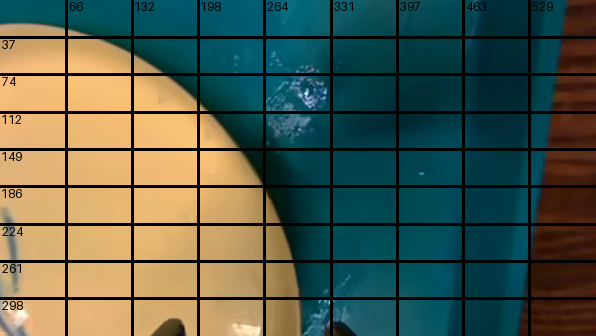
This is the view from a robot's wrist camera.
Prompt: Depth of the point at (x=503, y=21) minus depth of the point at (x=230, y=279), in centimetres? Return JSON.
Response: {"value_cm": -3.5}

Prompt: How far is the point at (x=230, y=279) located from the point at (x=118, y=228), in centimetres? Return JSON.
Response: {"value_cm": 4.8}

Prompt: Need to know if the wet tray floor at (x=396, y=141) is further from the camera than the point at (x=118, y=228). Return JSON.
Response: {"value": false}

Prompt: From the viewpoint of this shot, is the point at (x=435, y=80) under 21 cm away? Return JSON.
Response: {"value": true}

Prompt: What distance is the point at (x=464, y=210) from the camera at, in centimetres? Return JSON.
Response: {"value_cm": 14.4}

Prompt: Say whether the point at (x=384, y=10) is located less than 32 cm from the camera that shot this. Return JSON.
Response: {"value": true}

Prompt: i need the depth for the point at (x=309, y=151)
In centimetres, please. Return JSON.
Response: {"value_cm": 15.0}

